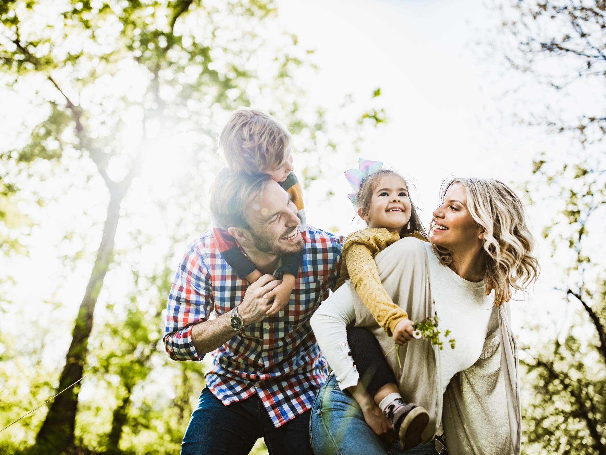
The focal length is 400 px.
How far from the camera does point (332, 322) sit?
192 cm

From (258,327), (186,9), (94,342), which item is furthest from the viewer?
(186,9)

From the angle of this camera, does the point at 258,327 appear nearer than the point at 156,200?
Yes

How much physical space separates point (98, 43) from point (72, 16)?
0.69 m

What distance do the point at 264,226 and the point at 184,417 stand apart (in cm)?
1259

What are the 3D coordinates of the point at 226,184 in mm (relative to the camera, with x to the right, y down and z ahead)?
(-426, -236, 2197)

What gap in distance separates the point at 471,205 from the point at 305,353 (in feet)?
4.41

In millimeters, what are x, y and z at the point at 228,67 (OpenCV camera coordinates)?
(-1688, -3640, 9007)

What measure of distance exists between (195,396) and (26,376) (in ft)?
25.3

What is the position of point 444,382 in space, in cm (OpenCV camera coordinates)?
(68, 74, 192)

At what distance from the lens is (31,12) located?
7.26 meters

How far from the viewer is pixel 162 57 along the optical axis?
8511 mm

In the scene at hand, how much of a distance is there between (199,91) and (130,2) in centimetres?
207

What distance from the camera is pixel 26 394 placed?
23.1 ft

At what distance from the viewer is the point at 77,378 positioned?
22.0 feet

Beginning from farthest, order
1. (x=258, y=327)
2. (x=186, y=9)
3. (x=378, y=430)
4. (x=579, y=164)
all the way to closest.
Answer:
(x=186, y=9) > (x=579, y=164) > (x=258, y=327) > (x=378, y=430)

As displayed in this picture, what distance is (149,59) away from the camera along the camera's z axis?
854cm

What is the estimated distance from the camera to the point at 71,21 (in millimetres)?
7510

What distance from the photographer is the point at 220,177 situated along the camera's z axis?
7.40 feet

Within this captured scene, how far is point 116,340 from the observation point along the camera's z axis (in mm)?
8225

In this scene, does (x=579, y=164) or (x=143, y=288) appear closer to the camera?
(x=579, y=164)

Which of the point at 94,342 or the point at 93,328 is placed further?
the point at 93,328

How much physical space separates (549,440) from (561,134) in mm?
4943
